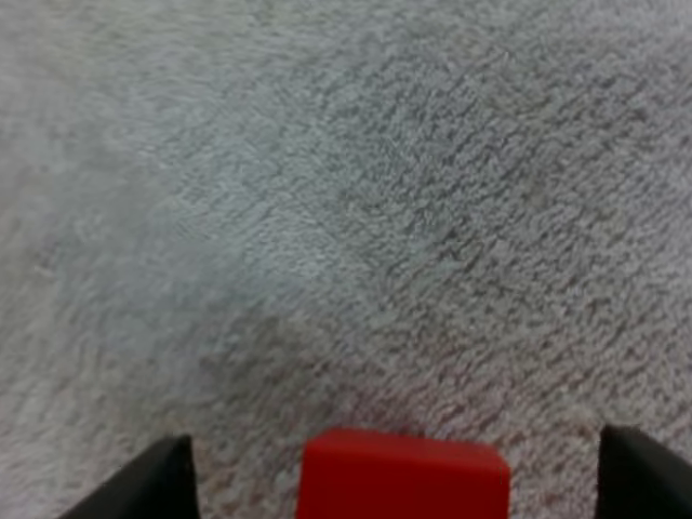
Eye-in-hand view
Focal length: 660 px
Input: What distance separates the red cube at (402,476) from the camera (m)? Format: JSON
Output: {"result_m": 0.117}
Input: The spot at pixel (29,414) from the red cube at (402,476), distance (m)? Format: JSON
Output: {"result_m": 0.103}
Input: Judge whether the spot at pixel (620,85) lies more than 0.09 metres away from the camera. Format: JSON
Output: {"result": true}
